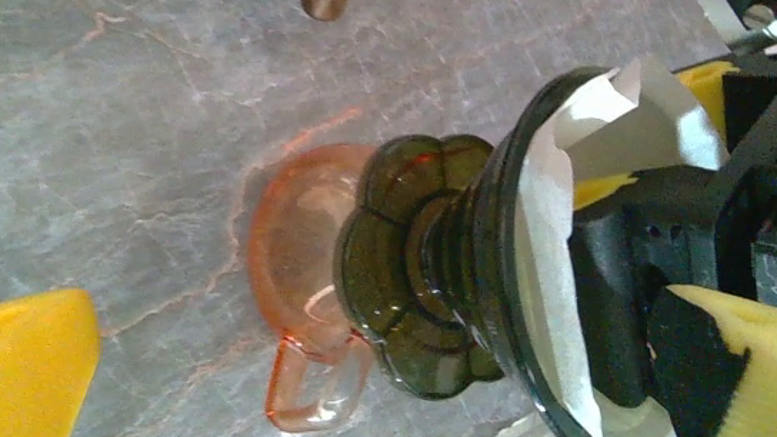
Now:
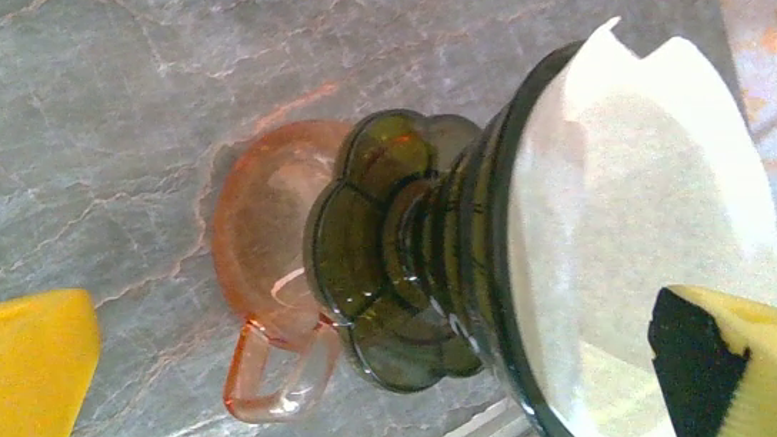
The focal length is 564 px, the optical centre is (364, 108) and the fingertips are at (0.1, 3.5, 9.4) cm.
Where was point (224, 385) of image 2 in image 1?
[264, 397]
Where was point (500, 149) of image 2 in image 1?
[505, 175]
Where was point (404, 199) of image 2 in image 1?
[426, 216]
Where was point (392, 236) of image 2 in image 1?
[414, 252]
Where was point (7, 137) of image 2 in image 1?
[59, 163]
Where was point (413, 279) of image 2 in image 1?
[436, 291]
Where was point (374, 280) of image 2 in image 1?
[400, 295]
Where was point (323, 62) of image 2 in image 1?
[346, 87]
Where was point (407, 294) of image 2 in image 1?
[431, 306]
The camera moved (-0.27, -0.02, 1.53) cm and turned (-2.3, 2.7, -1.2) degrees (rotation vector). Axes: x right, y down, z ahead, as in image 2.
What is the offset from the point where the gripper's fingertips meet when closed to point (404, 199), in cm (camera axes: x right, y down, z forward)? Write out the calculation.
Same point in image 1: (426, 216)
Lens distortion: small
Corrected for the turn = (426, 216) rotated by (2.3, -2.7, 1.2) degrees = (397, 193)
Parallax in x = 397 - 404 = -7 px, too small to triangulate
Depth ≈ 18.9 cm
Right of the camera = (x - centre x) · depth / focal length = (404 - 364) · 18.9 / 564 = 1.3 cm
Down from the camera = (y - centre y) · depth / focal length = (199 - 108) · 18.9 / 564 = 3.0 cm
From the fingertips = (right, down, depth) - fingertips = (1.3, 3.0, 18.9) - (0.1, 3.5, 9.4) = (1.2, -0.5, 9.5) cm
Would the fingertips close on that exact spot? no
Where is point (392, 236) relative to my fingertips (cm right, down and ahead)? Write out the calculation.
Same point in image 1: (414, 252)
Lens distortion: small, but the point shifts too little to triangulate reliably
Depth ≈ 18.4 cm
Right of the camera = (x - centre x) · depth / focal length = (392 - 364) · 18.4 / 564 = 0.9 cm
Down from the camera = (y - centre y) · depth / focal length = (236 - 108) · 18.4 / 564 = 4.2 cm
From the fingertips = (right, down, depth) - fingertips = (0.9, 4.2, 18.4) - (0.1, 3.5, 9.4) = (0.8, 0.7, 9.0) cm
Would the fingertips close on that exact spot? no
